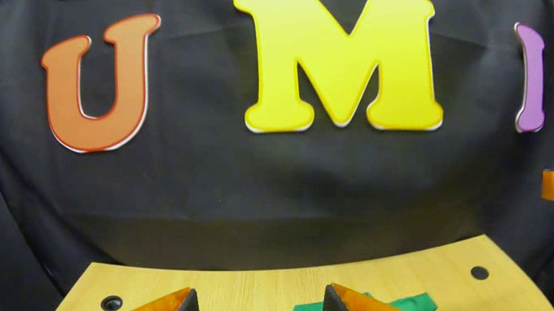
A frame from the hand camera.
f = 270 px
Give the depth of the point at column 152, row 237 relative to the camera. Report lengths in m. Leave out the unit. 0.457
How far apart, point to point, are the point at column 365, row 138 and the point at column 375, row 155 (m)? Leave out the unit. 0.035
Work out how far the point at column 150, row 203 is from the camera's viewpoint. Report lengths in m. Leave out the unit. 0.433
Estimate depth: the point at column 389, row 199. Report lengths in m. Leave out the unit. 0.429
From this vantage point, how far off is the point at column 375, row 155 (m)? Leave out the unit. 0.410
